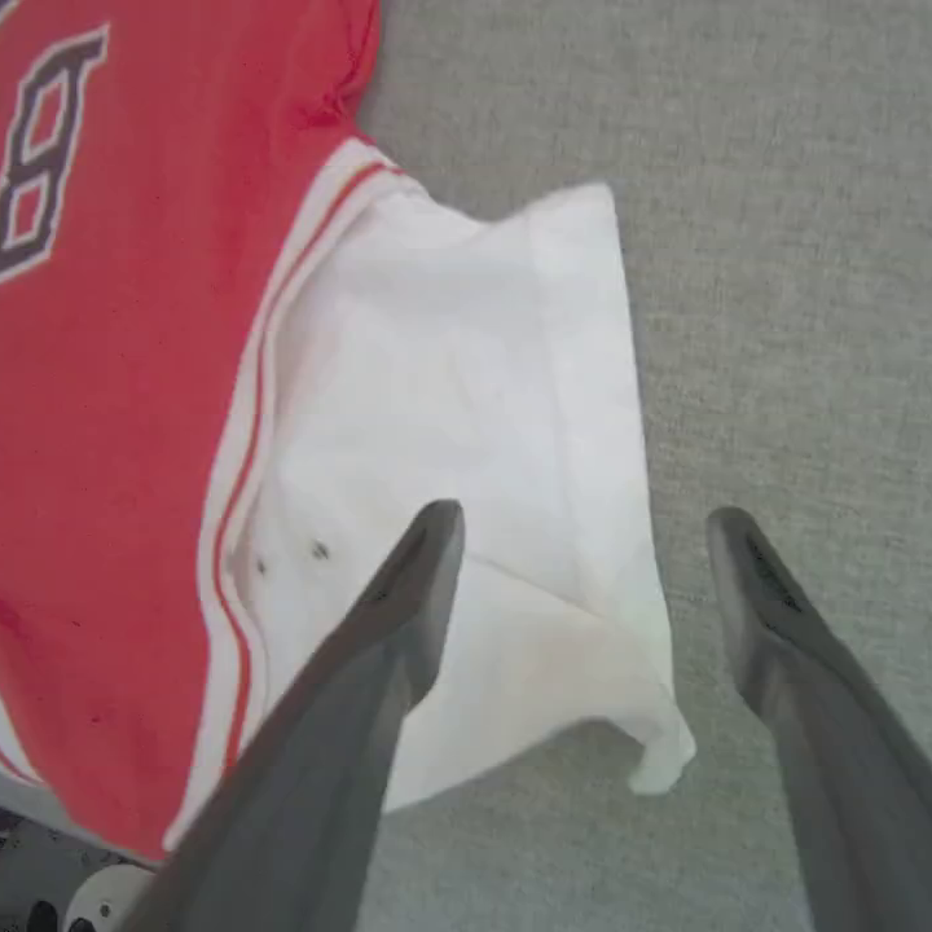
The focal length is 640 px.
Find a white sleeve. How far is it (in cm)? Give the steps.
Position in the image: (456, 370)
Edge pixels: (251, 534), (644, 475)
Size in pixels = √((644 − 251)² + (534 − 475)²) = 397 px
Actual size ≈ 8.9 cm
Depth = focal length × actual size / size in pixels = 640 × 8.9 / 397 = 14.3 cm
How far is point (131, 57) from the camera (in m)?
0.158
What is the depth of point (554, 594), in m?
0.136
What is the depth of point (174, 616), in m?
0.149
